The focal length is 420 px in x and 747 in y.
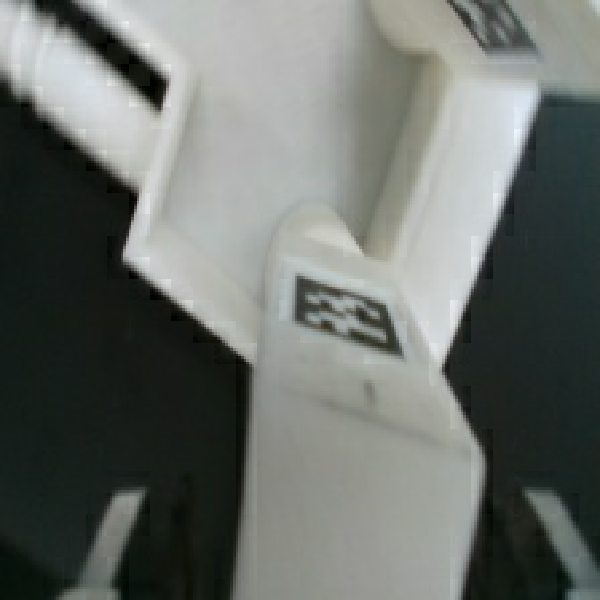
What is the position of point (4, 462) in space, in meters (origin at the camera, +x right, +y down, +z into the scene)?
(-0.104, 0.033, 0.147)

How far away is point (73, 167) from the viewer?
13.4 centimetres

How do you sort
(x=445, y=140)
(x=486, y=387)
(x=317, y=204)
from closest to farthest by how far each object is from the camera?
1. (x=445, y=140)
2. (x=317, y=204)
3. (x=486, y=387)

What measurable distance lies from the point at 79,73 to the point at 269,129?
0.181ft

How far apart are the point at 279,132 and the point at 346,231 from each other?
0.029m

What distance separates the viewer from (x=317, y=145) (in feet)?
0.465

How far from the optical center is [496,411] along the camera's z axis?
0.555 ft

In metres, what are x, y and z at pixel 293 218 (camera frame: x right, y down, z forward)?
(-0.004, -0.015, 0.143)

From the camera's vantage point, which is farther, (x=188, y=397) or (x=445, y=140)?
(x=188, y=397)

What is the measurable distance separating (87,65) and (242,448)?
8.7cm

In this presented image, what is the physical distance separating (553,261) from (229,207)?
0.121m

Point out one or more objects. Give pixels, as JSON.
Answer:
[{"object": "post", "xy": [354, 403]}]

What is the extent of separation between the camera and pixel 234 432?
0.512 feet

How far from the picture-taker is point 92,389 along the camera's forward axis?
14.7 centimetres

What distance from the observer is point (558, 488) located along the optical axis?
18.0cm

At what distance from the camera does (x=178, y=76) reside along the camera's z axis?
0.131m

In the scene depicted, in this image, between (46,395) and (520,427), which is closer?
(46,395)

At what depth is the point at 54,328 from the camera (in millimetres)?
142
